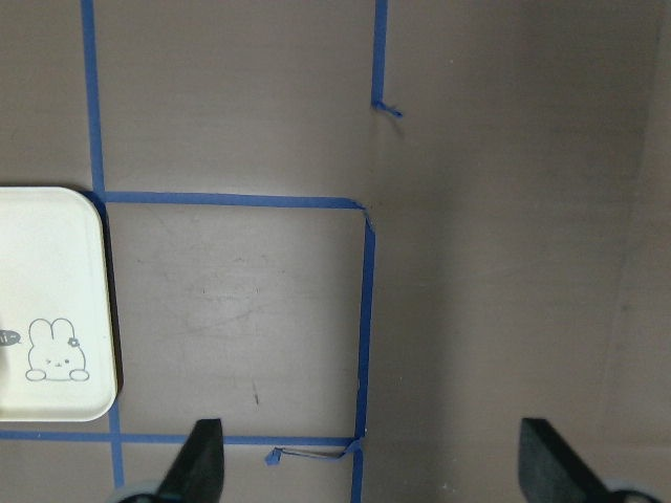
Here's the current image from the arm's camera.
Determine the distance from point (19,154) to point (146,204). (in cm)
11.4 cm

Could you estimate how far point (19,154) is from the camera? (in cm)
41.8 cm

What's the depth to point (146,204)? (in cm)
43.0 cm

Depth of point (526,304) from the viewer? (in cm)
45.6 cm

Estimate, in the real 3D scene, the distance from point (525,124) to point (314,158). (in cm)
18.6 cm

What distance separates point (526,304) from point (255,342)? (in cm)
25.8 cm

